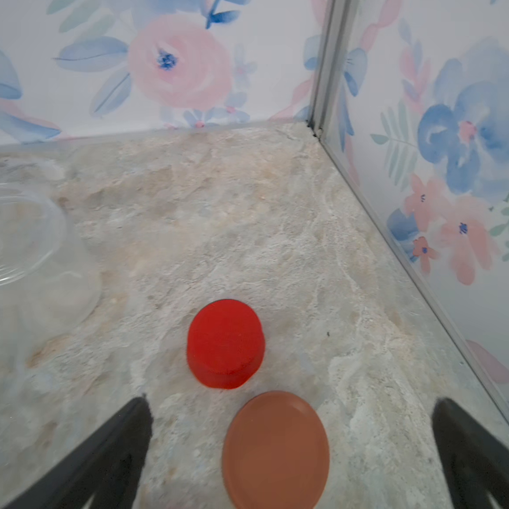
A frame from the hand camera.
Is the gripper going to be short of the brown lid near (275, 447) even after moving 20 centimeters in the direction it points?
Nope
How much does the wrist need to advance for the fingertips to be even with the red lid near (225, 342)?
13.1 centimeters
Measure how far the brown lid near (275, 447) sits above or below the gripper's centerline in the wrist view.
14.3 centimeters down
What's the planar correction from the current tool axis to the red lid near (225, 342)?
6.2 centimeters to the left, 9.8 centimeters down
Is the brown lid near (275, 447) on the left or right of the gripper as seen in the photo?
Left
